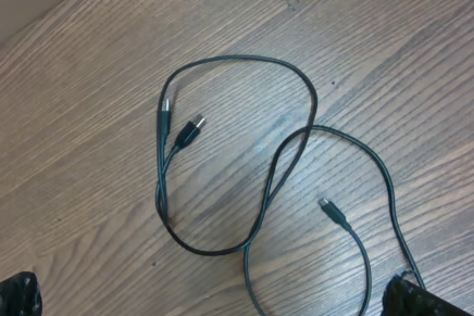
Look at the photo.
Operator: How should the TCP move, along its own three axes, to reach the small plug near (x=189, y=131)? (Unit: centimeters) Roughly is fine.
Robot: left: 3; down: 6; forward: 28
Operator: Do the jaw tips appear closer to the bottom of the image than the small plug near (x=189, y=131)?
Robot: yes
